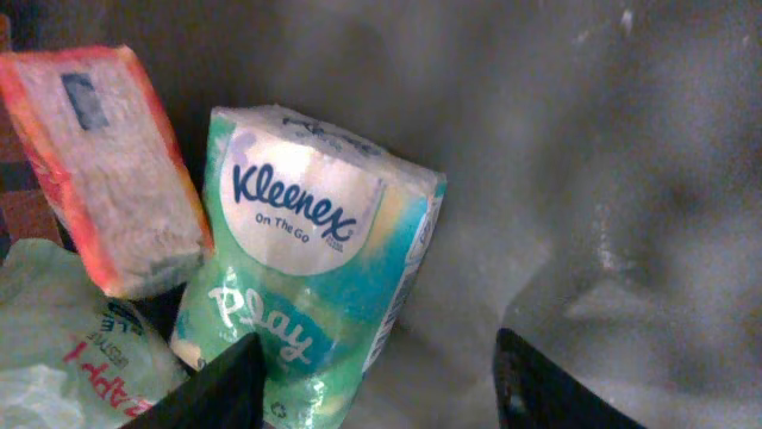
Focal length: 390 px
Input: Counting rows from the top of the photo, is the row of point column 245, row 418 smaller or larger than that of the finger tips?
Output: The row number is larger for point column 245, row 418.
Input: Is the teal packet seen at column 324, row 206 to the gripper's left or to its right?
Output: Should be left.
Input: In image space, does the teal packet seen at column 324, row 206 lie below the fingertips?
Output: No.
